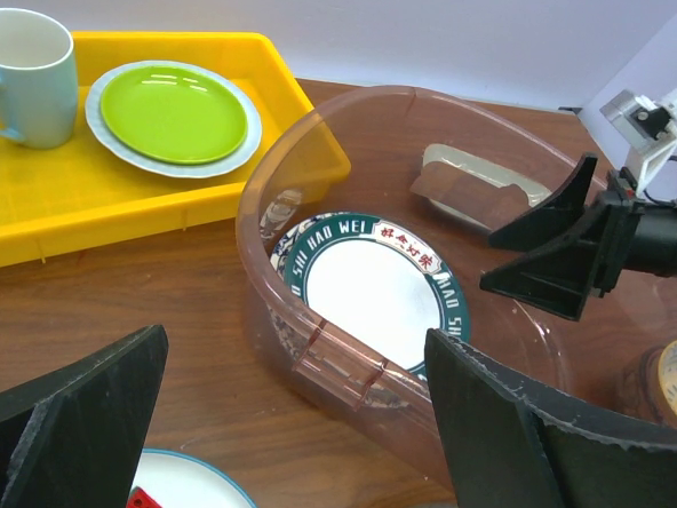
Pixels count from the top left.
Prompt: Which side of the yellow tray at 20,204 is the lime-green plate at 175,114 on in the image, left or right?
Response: right

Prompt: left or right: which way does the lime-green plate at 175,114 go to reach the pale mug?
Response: left

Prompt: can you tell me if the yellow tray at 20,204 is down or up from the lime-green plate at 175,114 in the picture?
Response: down

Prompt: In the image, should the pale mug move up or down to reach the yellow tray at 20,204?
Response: down

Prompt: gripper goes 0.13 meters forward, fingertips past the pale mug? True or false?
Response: false

